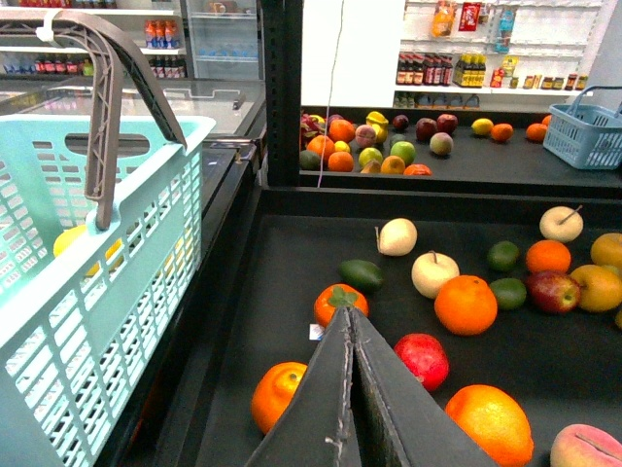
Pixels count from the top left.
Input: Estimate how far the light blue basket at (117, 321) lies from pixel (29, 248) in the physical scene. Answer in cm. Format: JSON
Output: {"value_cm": 28.6}
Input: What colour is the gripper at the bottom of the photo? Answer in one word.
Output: Black
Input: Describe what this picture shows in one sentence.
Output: A gripper reaches over a dark display surface scattered with fruit, with a plastic basket on the left and shelves of bottles and other goods in the background.
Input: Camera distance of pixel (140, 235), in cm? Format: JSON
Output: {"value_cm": 32.9}
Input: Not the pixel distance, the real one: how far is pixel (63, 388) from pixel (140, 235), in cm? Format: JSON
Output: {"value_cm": 13.1}
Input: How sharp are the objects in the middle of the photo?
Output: They are reasonably sharp and easy to make out.
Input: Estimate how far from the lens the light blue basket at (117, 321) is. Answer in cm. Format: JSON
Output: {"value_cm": 30.1}
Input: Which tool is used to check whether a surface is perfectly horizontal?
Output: A spirit level
